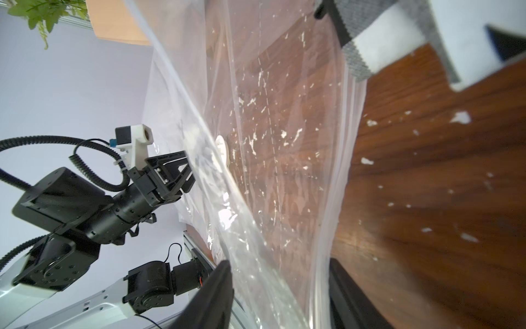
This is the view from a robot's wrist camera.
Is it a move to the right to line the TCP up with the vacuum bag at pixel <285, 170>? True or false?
True.
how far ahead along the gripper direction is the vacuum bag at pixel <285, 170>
Roughly 3.5 in.
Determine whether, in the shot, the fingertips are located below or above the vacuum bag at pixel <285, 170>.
Below.
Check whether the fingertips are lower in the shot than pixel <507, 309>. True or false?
False.
